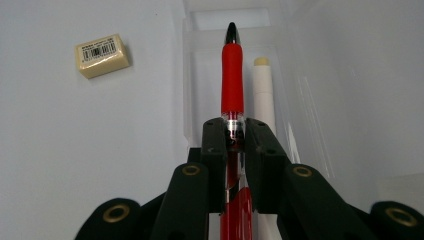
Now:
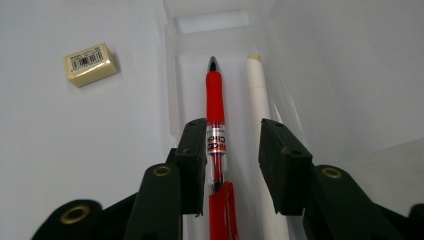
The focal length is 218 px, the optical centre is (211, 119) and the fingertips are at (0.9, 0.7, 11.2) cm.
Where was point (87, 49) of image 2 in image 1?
[100, 40]
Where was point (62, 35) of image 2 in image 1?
[73, 23]
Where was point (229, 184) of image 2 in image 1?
[246, 189]
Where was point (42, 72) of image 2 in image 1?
[52, 60]
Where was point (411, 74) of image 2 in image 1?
out of view
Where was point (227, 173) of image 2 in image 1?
[243, 178]
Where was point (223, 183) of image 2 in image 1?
[240, 188]
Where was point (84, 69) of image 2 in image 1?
[96, 60]
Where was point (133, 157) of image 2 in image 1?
[143, 158]
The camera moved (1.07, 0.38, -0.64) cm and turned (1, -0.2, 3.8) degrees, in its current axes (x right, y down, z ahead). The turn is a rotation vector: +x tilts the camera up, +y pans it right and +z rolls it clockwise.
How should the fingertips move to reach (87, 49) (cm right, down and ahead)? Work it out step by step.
Same point in image 1: (100, 40)
Lens distortion: small
Corrected for the turn = (100, 40) rotated by (-1, 0.2, -3.8) degrees = (97, 52)
Shift in x = 97 − 87 = 10 px
Pixels from centre = 97 − 211 = -114 px
Depth = (focal length × move right − pixels from centre × move ahead) / shift = (218 × 1.07 − (-114) × (-0.64)) / 10 = (233.26 − 72.96) / 10 = 160.3 / 10 = 16.0 cm
Right of the camera = (x − centre x) × depth / focal length = (87 − 211) × 16.0 / 218 = -9.1 cm
Down from the camera = (y − centre y) × depth / focal length = (49 − 119) × 16.0 / 218 = -5.1 cm
Offset = (right, down, depth) − fingertips = (-9.1, -5.1, 16.0) − (0.9, 0.7, 11.2) = (-10.0, -5.8, 4.8) cm
Between the fingers? no
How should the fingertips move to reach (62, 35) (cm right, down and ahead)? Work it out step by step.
Same point in image 1: (73, 23)
Lens distortion: small
Corrected for the turn = (73, 23) rotated by (-1, 0.2, -3.8) degrees = (69, 37)
Shift in x = 69 − 62 = 7 px, too small to triangulate
Depth by eye ≈ 18.7 cm
Right of the camera ≈ -12.9 cm
Down from the camera ≈ -7.3 cm
Offset = (right, down, depth) − fingertips = (-12.9, -7.3, 18.7) − (0.9, 0.7, 11.2) = (-13.8, -8.0, 7.5) cm
Between the fingers? no
